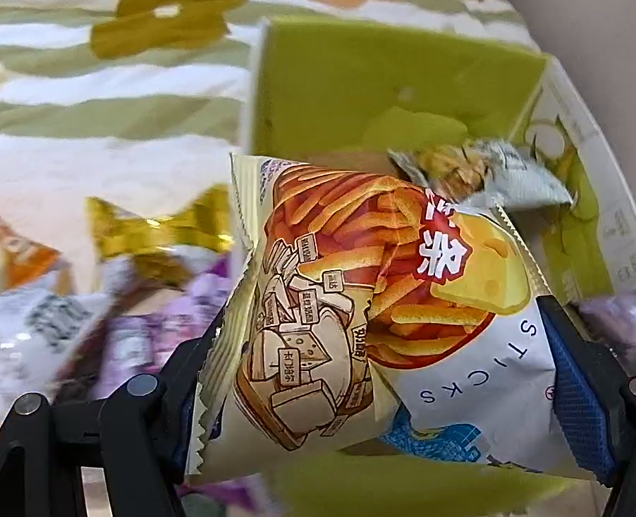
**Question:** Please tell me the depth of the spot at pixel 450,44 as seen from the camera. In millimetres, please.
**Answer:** The distance from the camera to the spot at pixel 450,44 is 300 mm.

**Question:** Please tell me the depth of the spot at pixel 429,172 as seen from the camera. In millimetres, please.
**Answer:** The distance from the camera to the spot at pixel 429,172 is 315 mm.

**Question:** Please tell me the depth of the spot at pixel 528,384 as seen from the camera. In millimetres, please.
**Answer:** The distance from the camera to the spot at pixel 528,384 is 89 mm.

